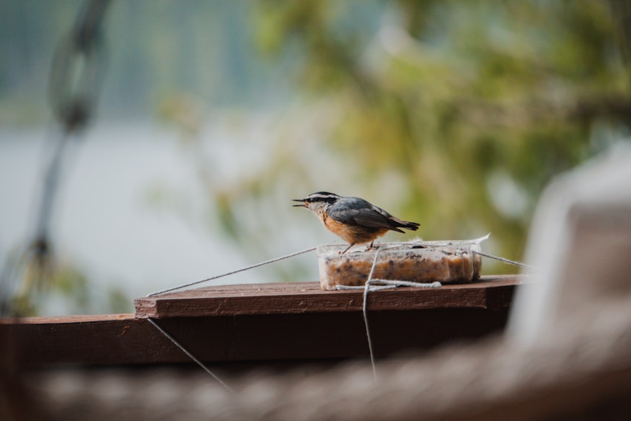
Input: Could you tell me the width of the small bird at (353,218)?
Output: 5.3 cm
Input: How far does the plastic wrapped food block at (401,262) sit from the small bird at (353,218)?
Output: 11.5 cm
Input: please estimate depth for the small bird at (353,218)
Output: 103.2 cm
Input: Give me a length estimate for the small bird at (353,218).
Output: 11.8 cm
Input: how big is the wooden plank at (322,298) lengthwise
Output: 32.0 cm
